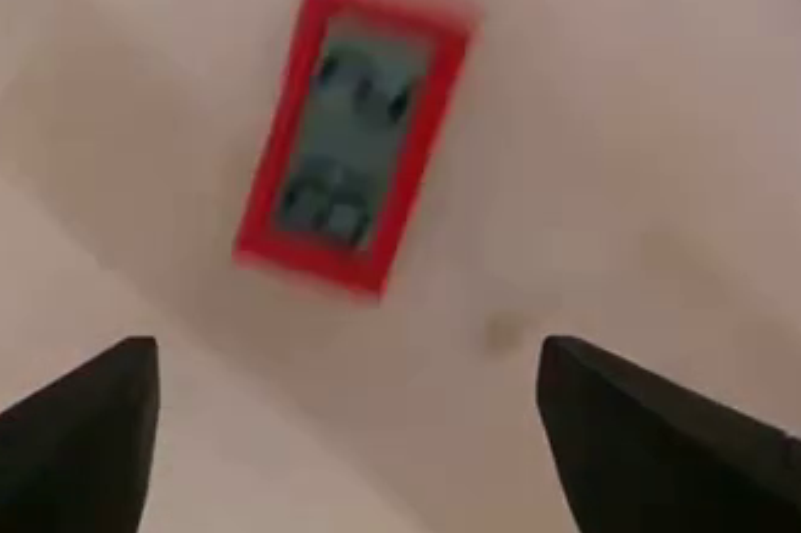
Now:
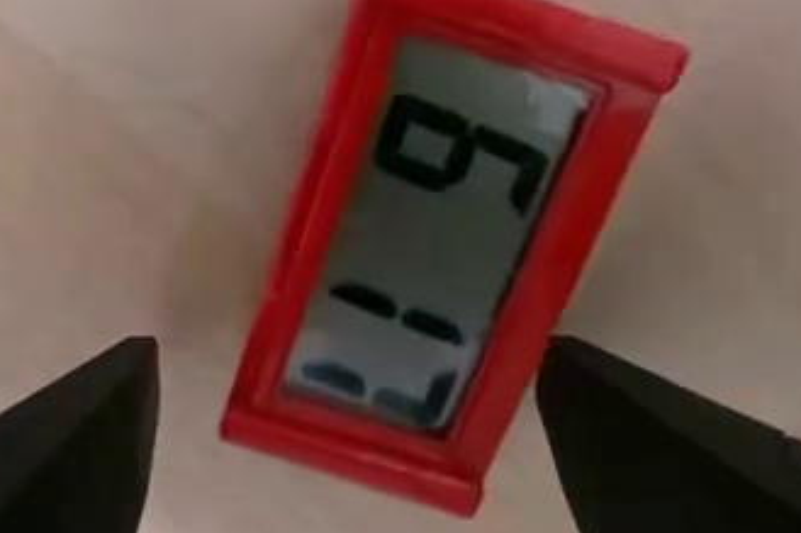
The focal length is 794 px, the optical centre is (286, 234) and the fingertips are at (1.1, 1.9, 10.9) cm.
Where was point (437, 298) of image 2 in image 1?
[351, 176]
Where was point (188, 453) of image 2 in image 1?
[211, 280]
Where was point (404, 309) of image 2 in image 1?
[333, 185]
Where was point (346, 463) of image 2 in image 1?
[304, 274]
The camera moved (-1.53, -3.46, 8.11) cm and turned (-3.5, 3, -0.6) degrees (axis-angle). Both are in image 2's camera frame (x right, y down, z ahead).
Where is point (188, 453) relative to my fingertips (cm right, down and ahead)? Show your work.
Match in image 1: (211, 280)
Lens distortion: small
With the camera's turn undone = (211, 280) rotated by (3.5, -3, 0.6) degrees = (169, 231)
Parallax in y = 231 − 453 = -222 px
Pixels from centre = 231 − 234 = -3 px
Depth = (focal length × move down − pixels from centre × move ahead) ÷ parallax = (794 × (-3.46) − (-3) × 8.11) ÷ (-222) = (-2747.24 − (-24.33)) ÷ (-222) = -2722.91 ÷ (-222) = 12.3 cm
Right of the camera = (x − centre x) × depth ÷ focal length = (188 − 286) × 12.3 ÷ 794 = -1.5 cm
Down from the camera = (y − centre y) × depth ÷ focal length = (453 − 234) × 12.3 ÷ 794 = 3.4 cm
From the fingertips = (right, down, depth) − fingertips = (-1.5, 3.4, 12.3) − (1.1, 1.9, 10.9) = (-2.6, 1.5, 1.4) cm
Would closing now pinch that exact spot? no
